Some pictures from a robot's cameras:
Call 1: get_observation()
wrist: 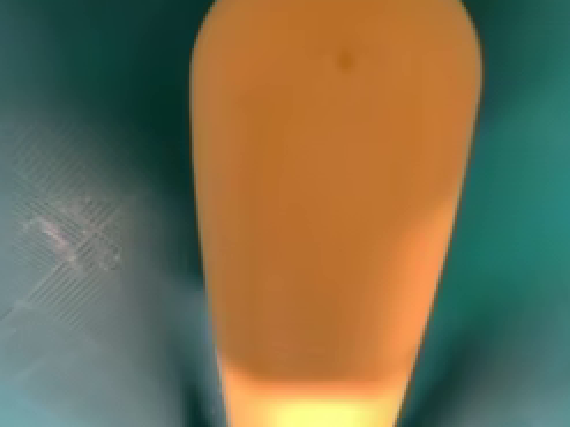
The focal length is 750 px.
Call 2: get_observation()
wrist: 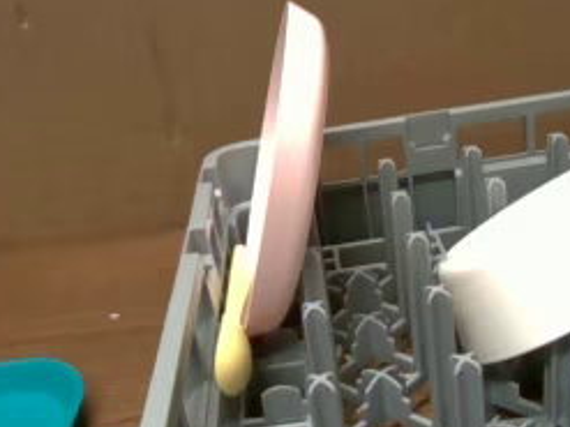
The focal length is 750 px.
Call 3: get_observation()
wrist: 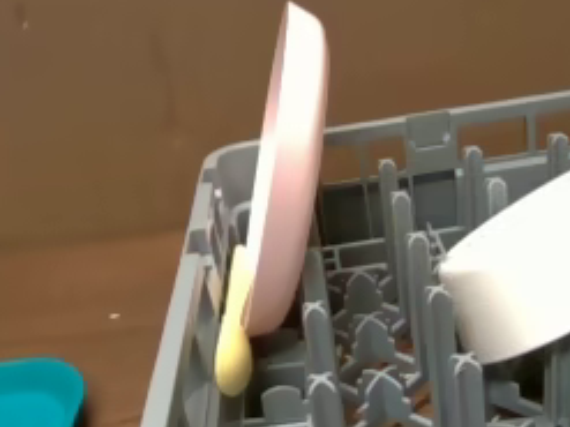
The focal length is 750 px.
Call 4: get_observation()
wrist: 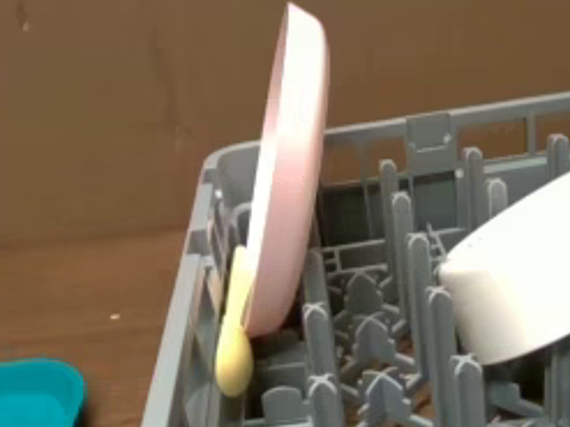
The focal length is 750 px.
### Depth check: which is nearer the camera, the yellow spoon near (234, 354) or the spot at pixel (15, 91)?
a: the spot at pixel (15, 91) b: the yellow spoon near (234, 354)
b

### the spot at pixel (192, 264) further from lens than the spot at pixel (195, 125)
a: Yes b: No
b

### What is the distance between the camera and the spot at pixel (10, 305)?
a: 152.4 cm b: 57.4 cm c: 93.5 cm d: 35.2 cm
b

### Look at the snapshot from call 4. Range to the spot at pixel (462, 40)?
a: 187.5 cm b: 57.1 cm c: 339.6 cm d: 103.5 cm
b

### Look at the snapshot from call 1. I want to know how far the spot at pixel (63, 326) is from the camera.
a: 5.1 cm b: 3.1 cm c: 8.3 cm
c

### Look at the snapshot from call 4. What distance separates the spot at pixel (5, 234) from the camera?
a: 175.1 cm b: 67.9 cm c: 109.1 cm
b

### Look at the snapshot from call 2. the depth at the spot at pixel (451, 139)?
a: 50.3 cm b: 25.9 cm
a

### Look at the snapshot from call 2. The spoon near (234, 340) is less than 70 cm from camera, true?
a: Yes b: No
a

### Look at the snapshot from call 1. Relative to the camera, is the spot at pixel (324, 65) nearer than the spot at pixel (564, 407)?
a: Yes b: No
a

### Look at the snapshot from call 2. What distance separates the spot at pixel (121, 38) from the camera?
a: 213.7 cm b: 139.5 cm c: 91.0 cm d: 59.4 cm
d

